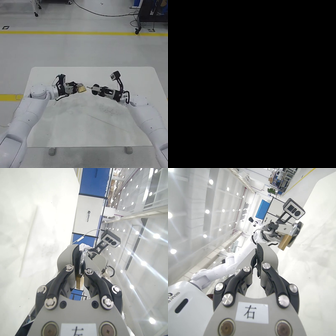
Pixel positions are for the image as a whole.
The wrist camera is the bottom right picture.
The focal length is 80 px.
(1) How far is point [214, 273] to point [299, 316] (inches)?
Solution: About 21 inches, straight-line.
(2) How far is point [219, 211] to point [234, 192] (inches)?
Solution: About 67 inches, straight-line.
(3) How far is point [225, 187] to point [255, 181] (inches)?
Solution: About 104 inches, straight-line.
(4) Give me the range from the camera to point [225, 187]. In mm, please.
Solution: About 3868 millimeters from the camera.
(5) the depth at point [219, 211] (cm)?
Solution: The camera is 424 centimeters from point [219, 211].
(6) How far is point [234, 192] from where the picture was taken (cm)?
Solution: 466 centimeters or so.
